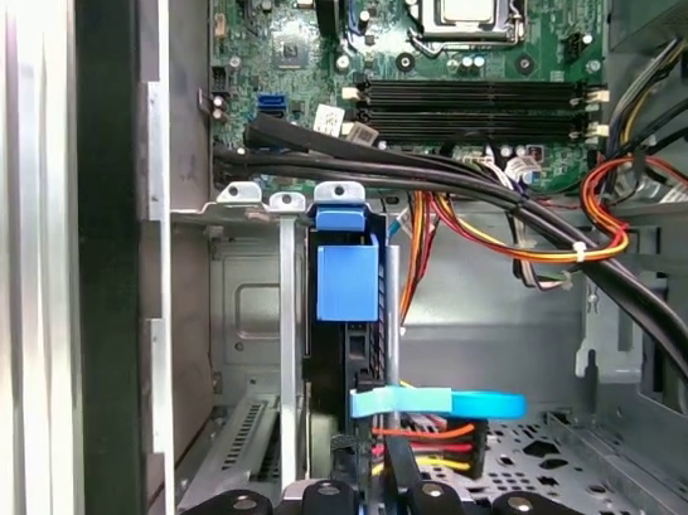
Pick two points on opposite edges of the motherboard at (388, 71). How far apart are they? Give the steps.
Physical span ~ 24.1 cm
Edge pixels: (212, 71), (601, 71)
Apparent span = 601 - 212 = 389 px
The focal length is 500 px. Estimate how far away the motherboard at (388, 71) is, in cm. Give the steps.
Depth = focal length * physical span / apparent span = 500 * 24.1 / 389 = 31.0 cm
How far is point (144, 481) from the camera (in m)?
0.159
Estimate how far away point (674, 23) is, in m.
0.277
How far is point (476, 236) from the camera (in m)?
0.248
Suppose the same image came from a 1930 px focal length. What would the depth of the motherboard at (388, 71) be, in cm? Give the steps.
Depth = focal length * physical span / apparent span = 1930 * 24.1 / 389 = 119.6 cm
